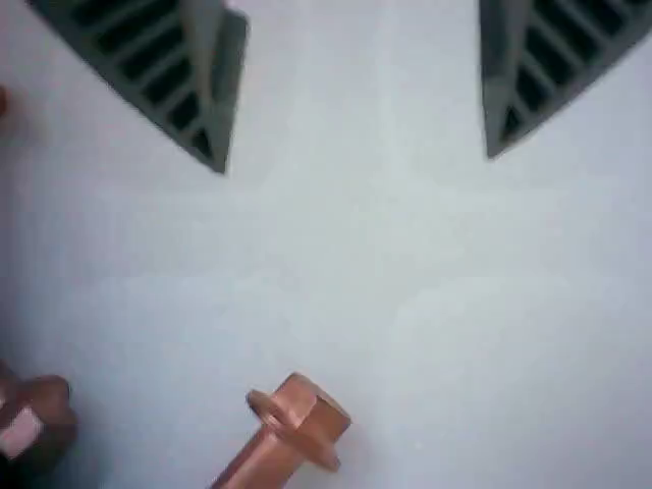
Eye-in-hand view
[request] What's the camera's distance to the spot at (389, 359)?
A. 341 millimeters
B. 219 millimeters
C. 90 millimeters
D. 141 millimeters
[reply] B. 219 millimeters
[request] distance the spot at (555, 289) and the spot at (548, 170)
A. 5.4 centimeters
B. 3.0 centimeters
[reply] A. 5.4 centimeters
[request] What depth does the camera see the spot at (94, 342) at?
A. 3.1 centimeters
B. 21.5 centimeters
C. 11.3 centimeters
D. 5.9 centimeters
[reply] B. 21.5 centimeters
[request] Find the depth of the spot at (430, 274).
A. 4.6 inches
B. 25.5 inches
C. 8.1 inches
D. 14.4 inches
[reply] C. 8.1 inches
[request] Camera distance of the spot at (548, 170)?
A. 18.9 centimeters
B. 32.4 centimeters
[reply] A. 18.9 centimeters
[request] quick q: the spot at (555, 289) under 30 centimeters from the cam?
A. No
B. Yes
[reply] B. Yes
